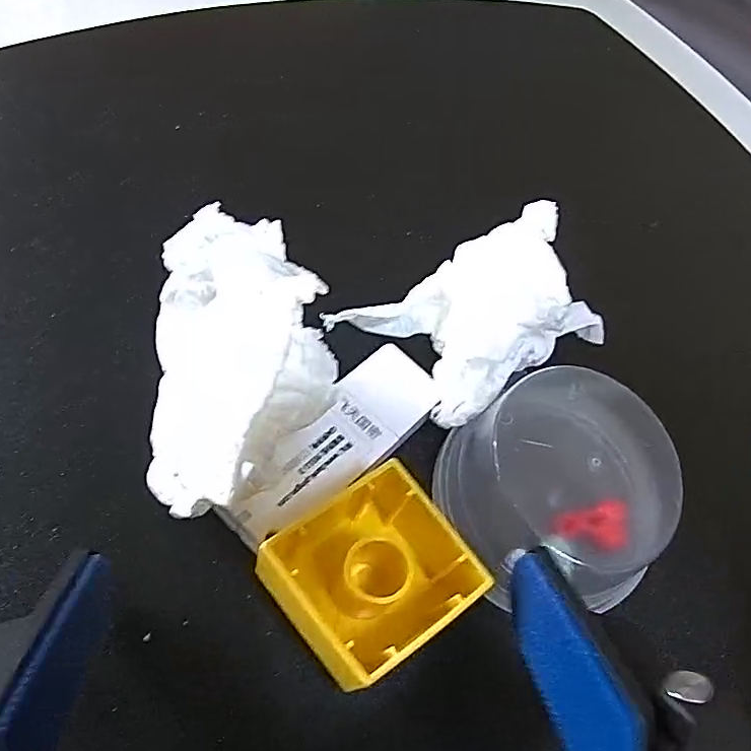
the white tissue located at (246, 376) distance from viewpoint (cm): 10.9
the white tissue located at (246, 376) width across (cm): 3.4
